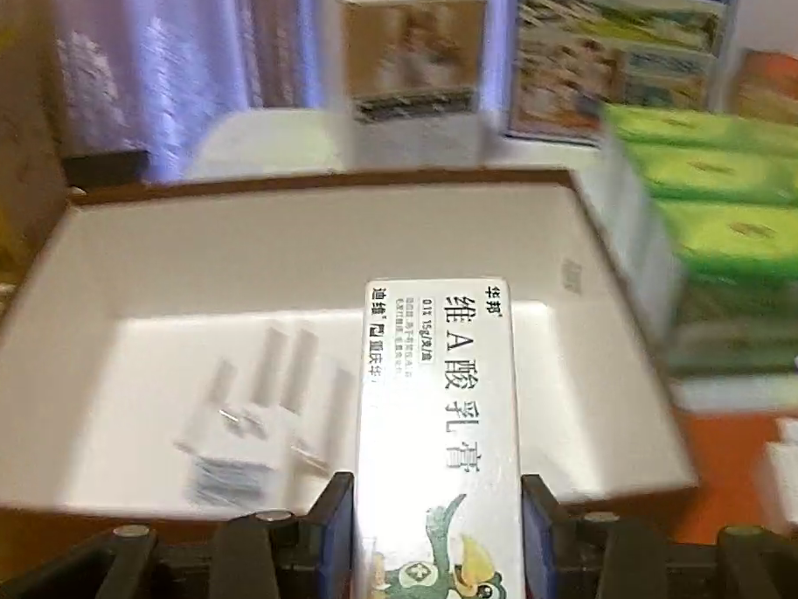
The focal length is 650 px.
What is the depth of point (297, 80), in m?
1.464
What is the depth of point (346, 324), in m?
0.469
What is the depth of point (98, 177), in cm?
145.9
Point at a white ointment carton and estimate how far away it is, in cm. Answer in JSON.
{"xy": [437, 463], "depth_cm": 14.5}
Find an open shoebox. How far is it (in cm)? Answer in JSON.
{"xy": [319, 193], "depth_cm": 40.8}
